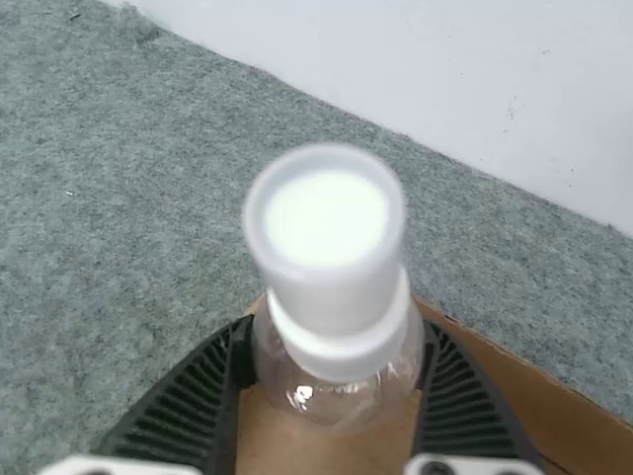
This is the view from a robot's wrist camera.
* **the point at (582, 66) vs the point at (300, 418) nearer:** The point at (300, 418).
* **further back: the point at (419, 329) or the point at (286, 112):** The point at (286, 112).
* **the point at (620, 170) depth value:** 242 mm.
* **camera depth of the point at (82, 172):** 252 mm.
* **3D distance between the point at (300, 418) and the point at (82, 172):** 203 mm.
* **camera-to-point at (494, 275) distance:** 230 mm.
